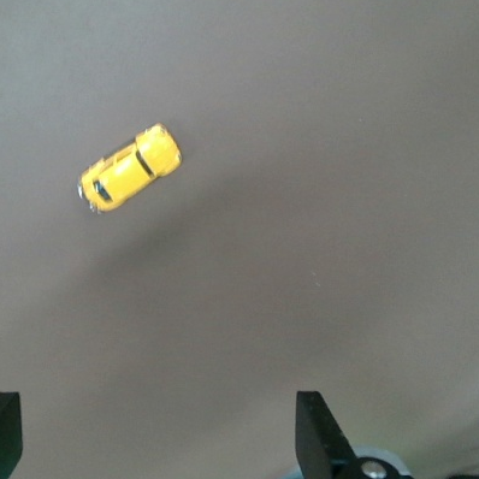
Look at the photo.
Tell me whether the jaws would still fall short of the car once pushed 20 inches along their axis. No
